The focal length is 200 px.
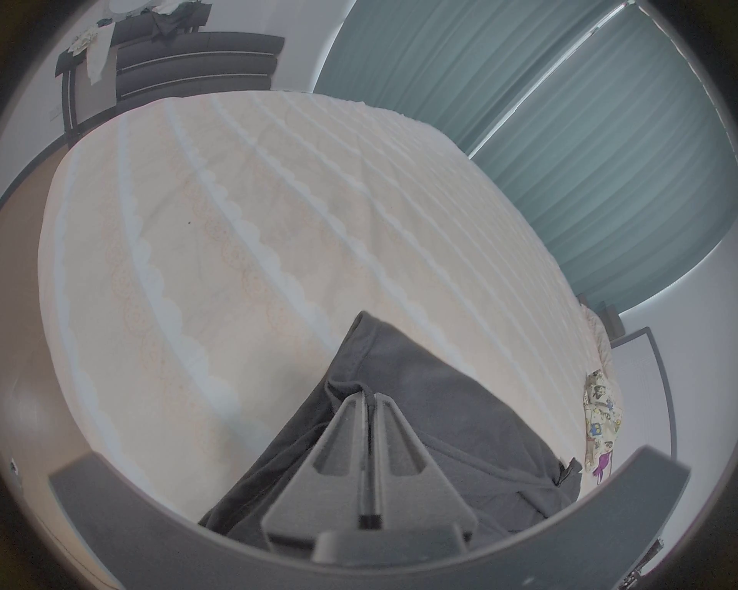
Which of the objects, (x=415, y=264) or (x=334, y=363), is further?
(x=415, y=264)

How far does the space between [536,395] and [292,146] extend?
510 millimetres

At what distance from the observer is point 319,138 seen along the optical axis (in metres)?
0.26

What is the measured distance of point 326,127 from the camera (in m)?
0.29

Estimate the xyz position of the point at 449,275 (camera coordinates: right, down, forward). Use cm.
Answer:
(10.2, -2.5, 24.1)

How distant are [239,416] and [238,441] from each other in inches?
0.57

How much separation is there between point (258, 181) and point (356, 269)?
0.441 feet

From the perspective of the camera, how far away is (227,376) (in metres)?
0.10

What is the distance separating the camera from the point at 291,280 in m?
0.14

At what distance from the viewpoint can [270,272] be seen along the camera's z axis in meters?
0.14

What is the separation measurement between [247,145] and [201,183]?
93 millimetres

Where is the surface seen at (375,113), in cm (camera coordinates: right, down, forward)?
(2.2, -57.6, 49.5)

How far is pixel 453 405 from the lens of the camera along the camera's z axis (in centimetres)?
15.5

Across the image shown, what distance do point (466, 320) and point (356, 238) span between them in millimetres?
155

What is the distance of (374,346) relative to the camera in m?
0.14

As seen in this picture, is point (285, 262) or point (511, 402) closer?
point (285, 262)

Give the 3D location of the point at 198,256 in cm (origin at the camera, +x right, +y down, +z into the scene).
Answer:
(-11.8, -2.7, 11.2)

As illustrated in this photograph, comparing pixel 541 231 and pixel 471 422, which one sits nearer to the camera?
pixel 471 422

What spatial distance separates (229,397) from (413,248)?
0.729 ft

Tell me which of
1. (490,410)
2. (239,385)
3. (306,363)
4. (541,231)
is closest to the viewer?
(239,385)

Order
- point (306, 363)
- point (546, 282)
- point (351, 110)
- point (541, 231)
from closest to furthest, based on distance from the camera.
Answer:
point (306, 363) < point (351, 110) < point (546, 282) < point (541, 231)

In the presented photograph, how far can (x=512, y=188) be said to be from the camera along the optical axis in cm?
111.5

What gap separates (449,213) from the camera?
1.103ft
